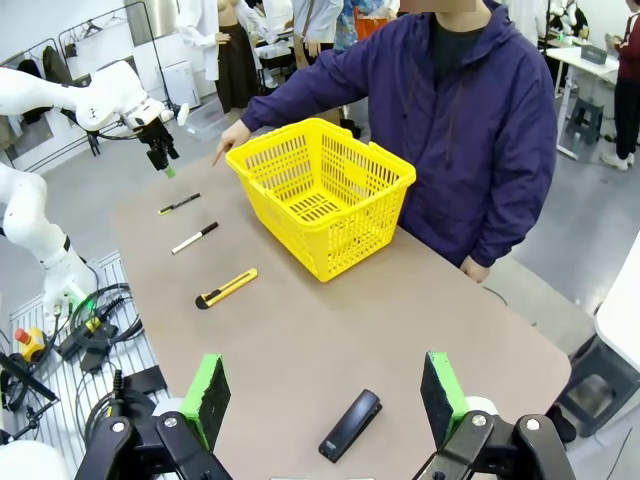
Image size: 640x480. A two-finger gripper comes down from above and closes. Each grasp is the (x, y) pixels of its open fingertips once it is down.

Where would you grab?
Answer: [[336, 418], [364, 439]]

